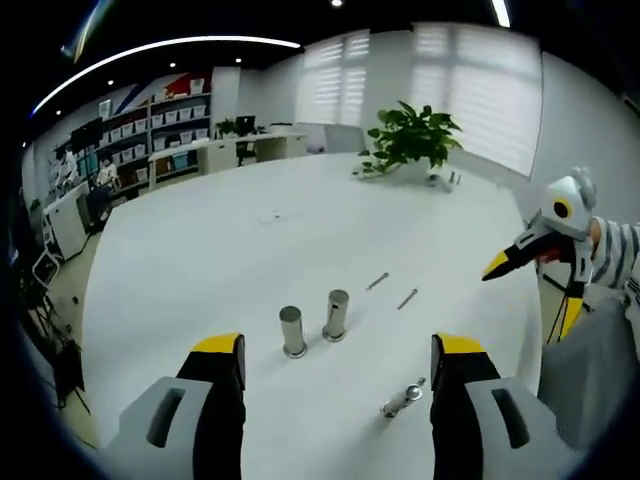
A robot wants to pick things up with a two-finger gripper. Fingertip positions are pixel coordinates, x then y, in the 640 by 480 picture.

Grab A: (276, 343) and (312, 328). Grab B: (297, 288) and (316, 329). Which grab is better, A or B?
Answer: A

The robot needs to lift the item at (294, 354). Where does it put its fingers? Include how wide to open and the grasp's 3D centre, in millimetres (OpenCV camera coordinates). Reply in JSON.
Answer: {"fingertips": [[271, 334], [313, 330]], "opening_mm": 41, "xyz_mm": [-40, 84, 189]}

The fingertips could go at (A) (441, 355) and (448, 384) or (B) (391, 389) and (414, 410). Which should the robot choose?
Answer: B

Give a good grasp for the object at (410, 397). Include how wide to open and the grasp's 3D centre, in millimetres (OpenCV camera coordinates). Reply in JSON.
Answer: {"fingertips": [[387, 388], [412, 416]], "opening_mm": 36, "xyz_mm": [54, 131, 133]}

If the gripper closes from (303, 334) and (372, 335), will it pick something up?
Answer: No

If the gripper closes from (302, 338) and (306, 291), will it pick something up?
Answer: No

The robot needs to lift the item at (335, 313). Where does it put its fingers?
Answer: [[307, 312], [365, 316]]

